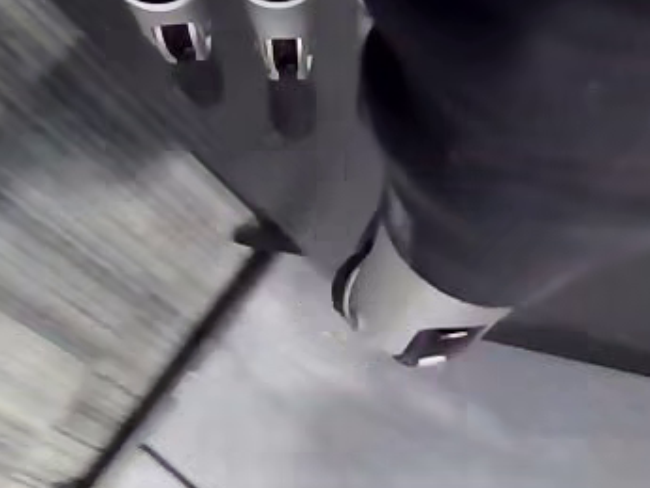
What is the Euclidean distance between pixel (498, 302) and pixel (432, 206) in centimeters? No need to be exact. Tell me briefly.
The estimated distance from pixel (432, 206) to pixel (498, 302) is 3 cm.
Check: pixel (556, 174) nearer than 20 cm to camera? True or false?
true
distance camera pixel (564, 255)
In centimeters, please. No need to be exact. Tell me briefly.
Looking through the camera, pixel (564, 255) is about 8 cm away.
In this picture, how far from the camera is pixel (635, 115) in centimeters? No need to be exact. Tell me briefly.
In camera coordinates, pixel (635, 115) has a depth of 6 cm.
How far off is pixel (498, 302) from whoever took this picture in centimeters? No need to be exact. Tell me briefly.
Judging by eye, pixel (498, 302) is 10 cm from the camera.
Length of the straight line joining pixel (635, 115) and pixel (564, 255) in centimeters? No need to be exact. Use a full sentence.
Measured point to point, pixel (635, 115) and pixel (564, 255) are 3 cm apart.
camera to pixel (517, 277) distance pls
In centimeters, please. No need to be exact. Use a full sentence.
From the viewpoint of this photo, pixel (517, 277) is 9 cm away.
If I'm looking through this camera, how far away is pixel (432, 206) in centimeters? No need to be exact. Tell me briefly.
The range from the camera to pixel (432, 206) is 9 cm.
